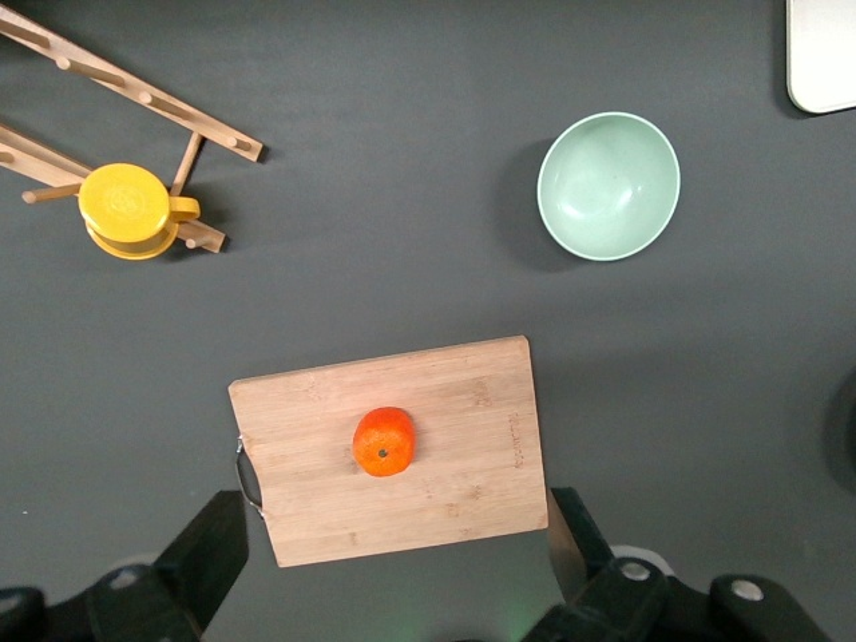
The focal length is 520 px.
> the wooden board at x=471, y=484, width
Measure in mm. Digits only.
324
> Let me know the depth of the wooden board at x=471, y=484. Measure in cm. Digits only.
60.2
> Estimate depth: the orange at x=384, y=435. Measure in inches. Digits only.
20.7
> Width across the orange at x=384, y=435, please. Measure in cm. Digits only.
6.3
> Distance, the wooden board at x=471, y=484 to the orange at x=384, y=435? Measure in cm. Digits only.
14.1
